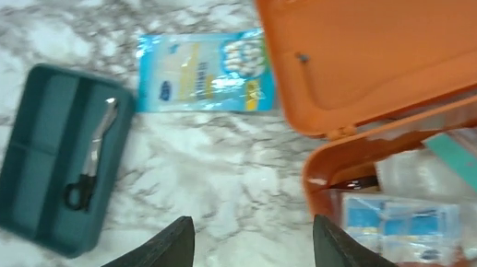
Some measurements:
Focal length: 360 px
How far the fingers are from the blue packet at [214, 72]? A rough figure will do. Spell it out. twenty-eight centimetres
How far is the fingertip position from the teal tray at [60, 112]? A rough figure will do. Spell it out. forty-three centimetres
